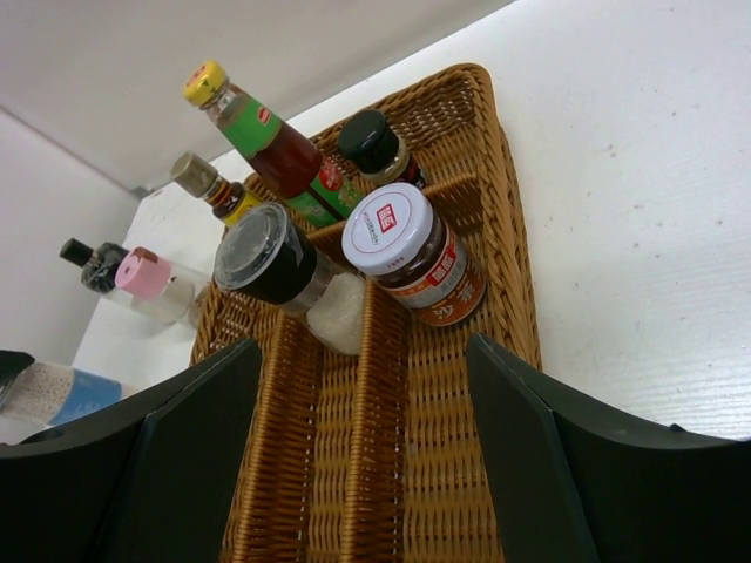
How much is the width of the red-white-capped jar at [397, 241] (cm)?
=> Somewhere near 5.5 centimetres.
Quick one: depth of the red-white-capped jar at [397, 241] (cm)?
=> It's roughly 26.9 centimetres from the lens.
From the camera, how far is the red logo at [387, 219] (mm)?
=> About 281 millimetres.
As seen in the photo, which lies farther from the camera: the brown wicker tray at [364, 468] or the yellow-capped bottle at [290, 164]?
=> That would be the yellow-capped bottle.
